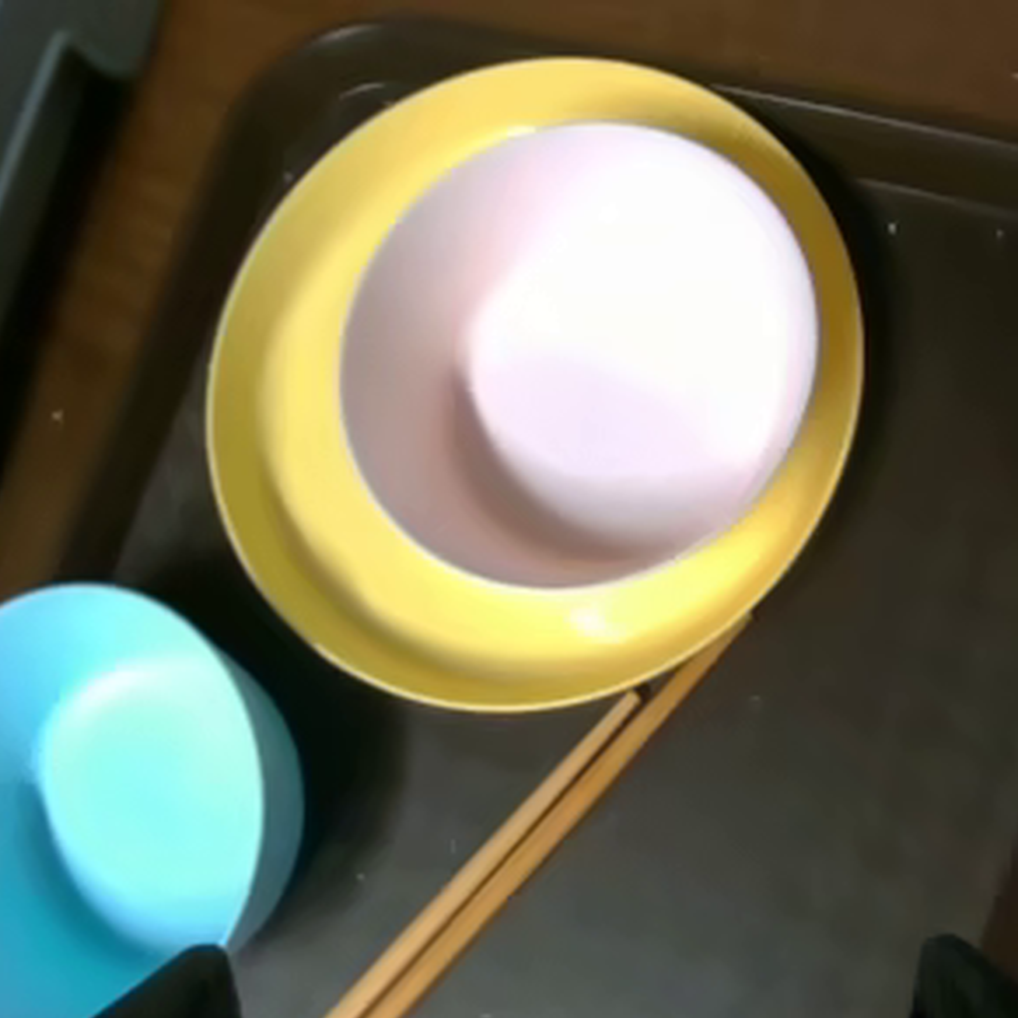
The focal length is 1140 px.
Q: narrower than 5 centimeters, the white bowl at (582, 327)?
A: no
